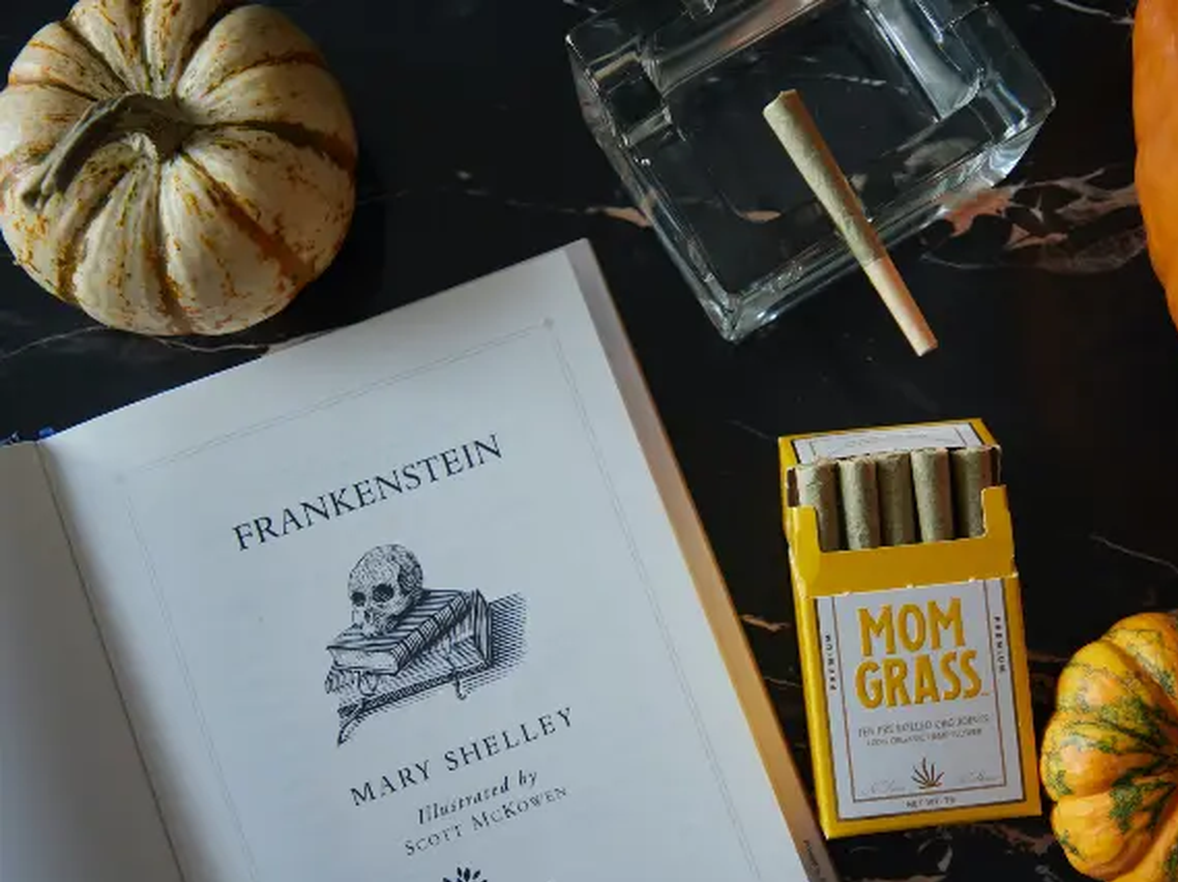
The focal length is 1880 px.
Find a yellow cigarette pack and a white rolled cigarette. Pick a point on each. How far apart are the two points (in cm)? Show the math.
Yellow cigarette pack: pixel (911, 657), depth ≈ 42.8 cm
White rolled cigarette: pixel (847, 214), depth ≈ 44.2 cm
Difference in the image plane ≈ 10.4 cm
Depth difference = 44.2 − 42.8 = 1.4 cm
Total distance = √(difference in the image plane² + depth difference²) = √(10.4² + 1.4²) = 10.5 cm
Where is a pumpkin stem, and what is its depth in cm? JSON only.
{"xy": [106, 133], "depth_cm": 41.1}
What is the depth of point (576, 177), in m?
0.48
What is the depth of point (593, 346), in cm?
46.8
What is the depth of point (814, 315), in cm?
47.3
